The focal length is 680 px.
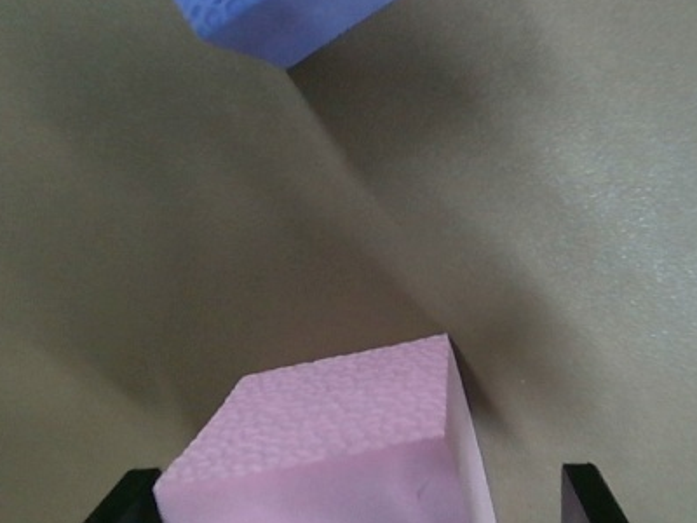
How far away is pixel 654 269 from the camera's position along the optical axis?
0.547ft

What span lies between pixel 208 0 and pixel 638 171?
0.361 feet

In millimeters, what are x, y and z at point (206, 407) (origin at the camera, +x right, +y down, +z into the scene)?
(-40, 41, 197)

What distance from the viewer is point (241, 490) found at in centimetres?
13.1

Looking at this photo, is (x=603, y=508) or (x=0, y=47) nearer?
(x=603, y=508)

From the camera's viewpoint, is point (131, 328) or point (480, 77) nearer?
point (480, 77)

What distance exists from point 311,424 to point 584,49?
0.358 feet

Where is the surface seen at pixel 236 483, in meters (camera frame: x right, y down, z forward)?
(-0.021, 0.042, 0.131)

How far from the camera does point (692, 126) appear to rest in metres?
0.158

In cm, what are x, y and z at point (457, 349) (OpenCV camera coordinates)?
(2.9, 2.4, 18.1)

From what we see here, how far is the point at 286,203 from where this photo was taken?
0.592 feet

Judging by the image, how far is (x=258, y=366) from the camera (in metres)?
0.192

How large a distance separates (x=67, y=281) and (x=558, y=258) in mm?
135

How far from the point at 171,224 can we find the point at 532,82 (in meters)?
0.102

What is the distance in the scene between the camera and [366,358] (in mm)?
179

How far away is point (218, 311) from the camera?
19.0 cm

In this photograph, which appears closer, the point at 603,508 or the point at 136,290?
the point at 603,508

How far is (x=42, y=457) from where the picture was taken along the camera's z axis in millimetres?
210

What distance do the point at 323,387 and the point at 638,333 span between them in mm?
83

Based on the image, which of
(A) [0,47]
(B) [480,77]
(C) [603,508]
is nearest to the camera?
(C) [603,508]

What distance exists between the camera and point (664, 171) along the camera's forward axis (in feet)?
0.530

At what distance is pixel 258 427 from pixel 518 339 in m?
0.071

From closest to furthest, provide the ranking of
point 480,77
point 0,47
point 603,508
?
1. point 603,508
2. point 480,77
3. point 0,47
